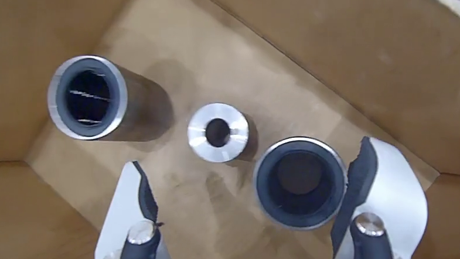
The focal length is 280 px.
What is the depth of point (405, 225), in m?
0.08
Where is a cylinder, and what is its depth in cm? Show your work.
Location: (311, 201)
Opposite edges: (300, 137), (300, 229)
Apparent size = 229 - 137 = 92 px
Physical size ≈ 4.9 cm
Depth = focal length × physical size / apparent size = 280 × 4.9 / 92 = 14.9 cm
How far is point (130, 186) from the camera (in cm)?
10.2
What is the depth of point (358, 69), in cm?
14.7
